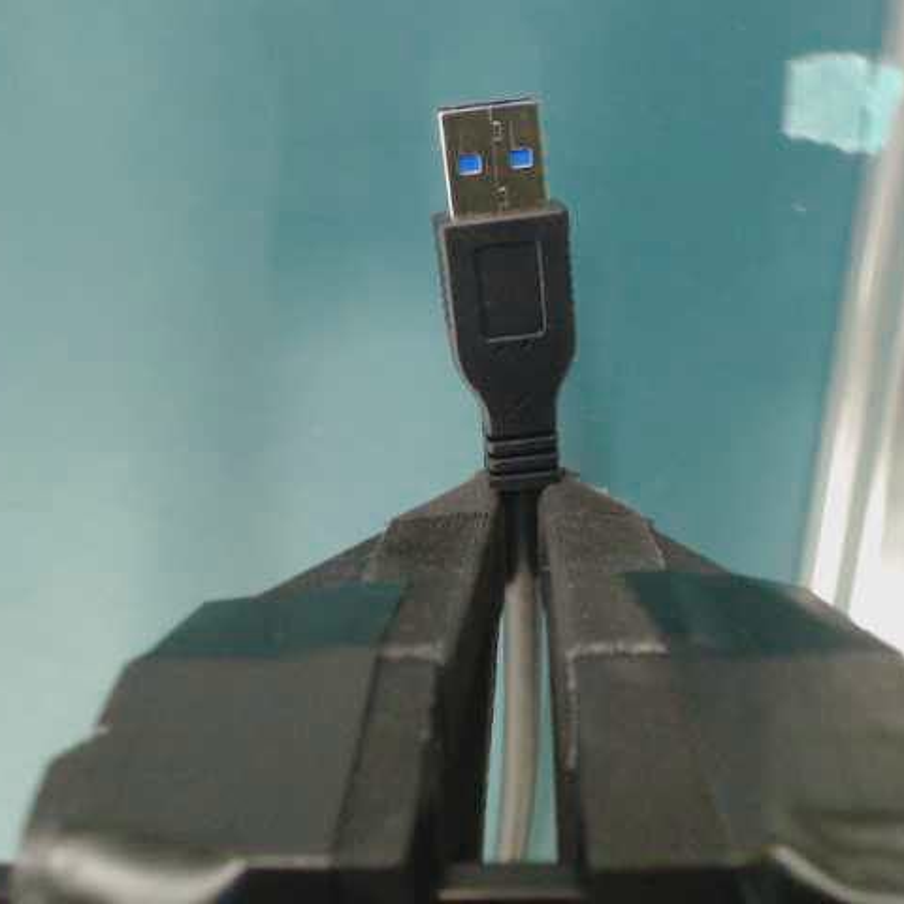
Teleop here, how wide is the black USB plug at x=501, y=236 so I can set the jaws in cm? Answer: Roughly 1.5 cm
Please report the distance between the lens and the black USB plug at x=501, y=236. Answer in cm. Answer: Roughly 14.4 cm
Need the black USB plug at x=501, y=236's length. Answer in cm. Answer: Roughly 4.7 cm
